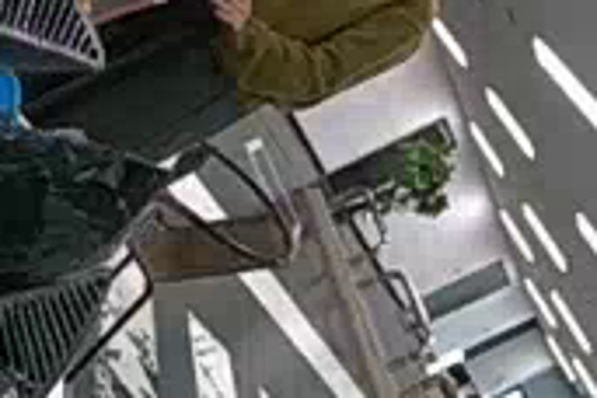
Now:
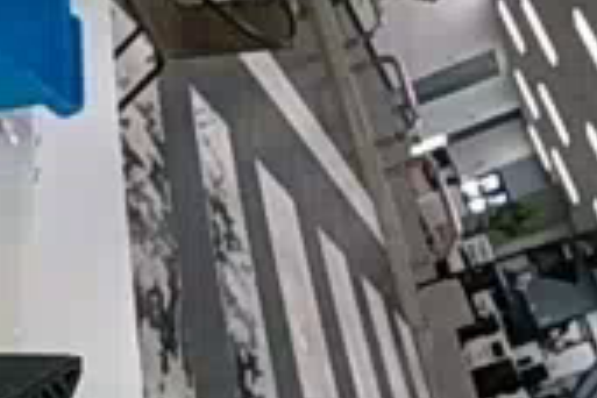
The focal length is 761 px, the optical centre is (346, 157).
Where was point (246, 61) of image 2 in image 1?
[245, 281]
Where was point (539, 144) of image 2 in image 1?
[560, 355]
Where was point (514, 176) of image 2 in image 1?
[538, 390]
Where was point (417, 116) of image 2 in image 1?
[430, 333]
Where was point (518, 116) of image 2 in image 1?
[534, 326]
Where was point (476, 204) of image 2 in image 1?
out of view
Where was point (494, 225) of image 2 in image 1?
out of view
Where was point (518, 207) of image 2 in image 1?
out of view
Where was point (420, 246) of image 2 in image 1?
out of view
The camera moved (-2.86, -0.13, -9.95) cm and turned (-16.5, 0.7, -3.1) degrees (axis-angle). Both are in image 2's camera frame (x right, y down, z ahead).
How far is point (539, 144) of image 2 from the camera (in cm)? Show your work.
In image 1: (560, 355)
Lens distortion: small
Corrected for the turn = (560, 355) rotated by (16.5, -0.7, 3.1) degrees = (538, 142)
Shift in y = 142 - 144 = -2 px, too small to triangulate
Estimated depth ≈ 840.4 cm
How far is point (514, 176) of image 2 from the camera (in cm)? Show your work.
In image 1: (538, 390)
Lens distortion: small
Corrected for the turn = (538, 390) rotated by (16.5, -0.7, 3.1) degrees = (513, 173)
Shift in y = 173 - 176 = -3 px, too small to triangulate
Estimated depth ≈ 843.1 cm
